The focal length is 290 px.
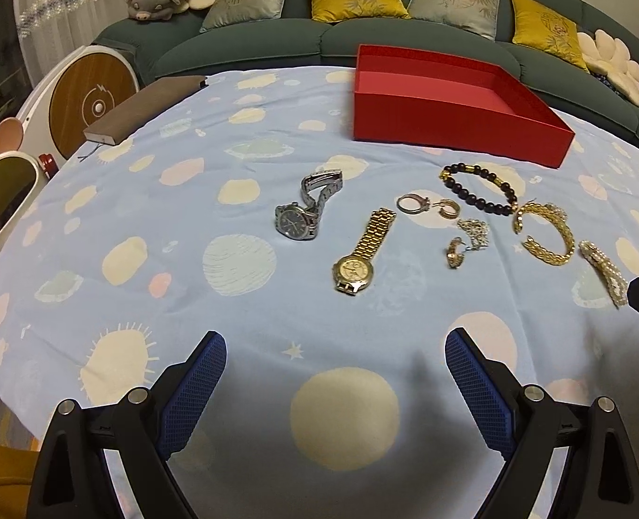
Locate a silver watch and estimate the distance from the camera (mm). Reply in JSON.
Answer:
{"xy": [305, 213], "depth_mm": 180}

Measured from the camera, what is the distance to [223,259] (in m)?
0.18

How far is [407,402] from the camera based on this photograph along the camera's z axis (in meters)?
0.12

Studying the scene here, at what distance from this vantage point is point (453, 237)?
184 millimetres

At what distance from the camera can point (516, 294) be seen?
0.502ft

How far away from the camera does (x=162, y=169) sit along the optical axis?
25.7 centimetres

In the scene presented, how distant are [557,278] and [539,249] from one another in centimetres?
2.5

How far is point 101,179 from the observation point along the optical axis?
10.53 inches

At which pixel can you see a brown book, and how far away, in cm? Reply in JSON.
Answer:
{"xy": [143, 109], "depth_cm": 35.5}

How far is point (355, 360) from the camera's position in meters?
0.14

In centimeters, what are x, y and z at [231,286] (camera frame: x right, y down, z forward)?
(-5.3, 1.6, 17.0)

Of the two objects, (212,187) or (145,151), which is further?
(145,151)

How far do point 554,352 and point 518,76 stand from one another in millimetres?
1035

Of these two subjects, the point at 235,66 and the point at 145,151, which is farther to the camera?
the point at 235,66

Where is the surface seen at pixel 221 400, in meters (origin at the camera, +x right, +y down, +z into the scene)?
(-0.050, 0.071, 0.129)

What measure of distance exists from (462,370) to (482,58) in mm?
1047

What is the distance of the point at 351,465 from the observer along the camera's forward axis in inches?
4.25

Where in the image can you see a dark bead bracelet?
(479, 189)

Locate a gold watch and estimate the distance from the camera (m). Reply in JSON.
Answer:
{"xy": [363, 252], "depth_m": 0.178}

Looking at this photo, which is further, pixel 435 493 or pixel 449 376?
pixel 449 376

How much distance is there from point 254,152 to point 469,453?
0.28 m

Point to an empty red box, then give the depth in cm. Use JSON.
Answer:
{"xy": [453, 104], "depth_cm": 21.1}
